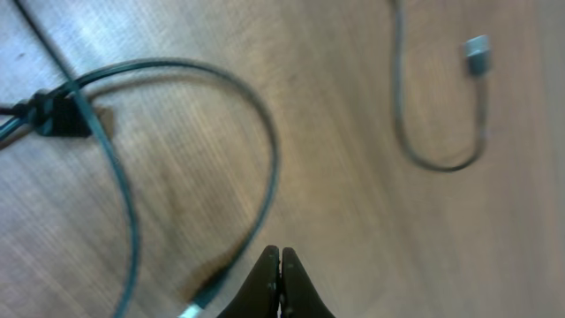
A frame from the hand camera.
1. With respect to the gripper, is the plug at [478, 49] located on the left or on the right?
Right.
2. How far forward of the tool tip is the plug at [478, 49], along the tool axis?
Approx. 7 in.
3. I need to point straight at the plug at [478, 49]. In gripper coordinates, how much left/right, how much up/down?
6 in to the right and 2 in up.
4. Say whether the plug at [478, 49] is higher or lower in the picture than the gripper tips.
Higher.
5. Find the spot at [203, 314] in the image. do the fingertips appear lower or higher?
Higher.
